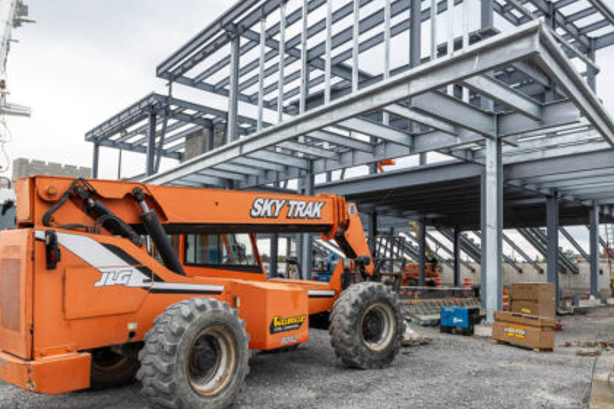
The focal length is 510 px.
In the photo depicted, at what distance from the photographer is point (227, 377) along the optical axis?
5.35 meters

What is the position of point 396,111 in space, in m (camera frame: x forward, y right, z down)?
(9.70, 1.76, -1.80)

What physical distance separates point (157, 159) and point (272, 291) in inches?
738

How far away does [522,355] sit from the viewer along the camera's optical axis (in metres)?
8.49

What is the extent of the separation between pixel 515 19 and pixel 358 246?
9.21m

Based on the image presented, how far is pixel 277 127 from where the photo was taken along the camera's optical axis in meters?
12.0

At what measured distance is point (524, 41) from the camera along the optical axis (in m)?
7.00

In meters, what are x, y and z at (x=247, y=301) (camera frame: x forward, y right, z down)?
(6.26, -0.68, 1.15)

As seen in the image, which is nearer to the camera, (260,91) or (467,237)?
(260,91)

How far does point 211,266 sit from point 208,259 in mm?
108

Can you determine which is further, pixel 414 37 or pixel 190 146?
pixel 190 146

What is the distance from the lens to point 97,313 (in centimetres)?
509

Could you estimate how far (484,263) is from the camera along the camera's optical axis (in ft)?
37.3

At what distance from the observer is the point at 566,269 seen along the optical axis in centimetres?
2759

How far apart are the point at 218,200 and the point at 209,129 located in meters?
16.1

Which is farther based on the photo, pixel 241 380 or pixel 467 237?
pixel 467 237

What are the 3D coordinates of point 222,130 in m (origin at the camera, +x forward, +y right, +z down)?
(22.34, -3.50, -3.18)

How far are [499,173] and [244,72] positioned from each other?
999 cm

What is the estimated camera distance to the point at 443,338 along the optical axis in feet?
34.8

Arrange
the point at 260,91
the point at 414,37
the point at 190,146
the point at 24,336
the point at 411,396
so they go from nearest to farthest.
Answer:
1. the point at 24,336
2. the point at 411,396
3. the point at 414,37
4. the point at 260,91
5. the point at 190,146

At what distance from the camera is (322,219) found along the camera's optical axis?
7484mm

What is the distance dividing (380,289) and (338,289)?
0.84m

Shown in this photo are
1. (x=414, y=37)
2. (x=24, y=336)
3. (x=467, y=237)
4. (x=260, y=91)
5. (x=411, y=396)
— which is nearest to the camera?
(x=24, y=336)
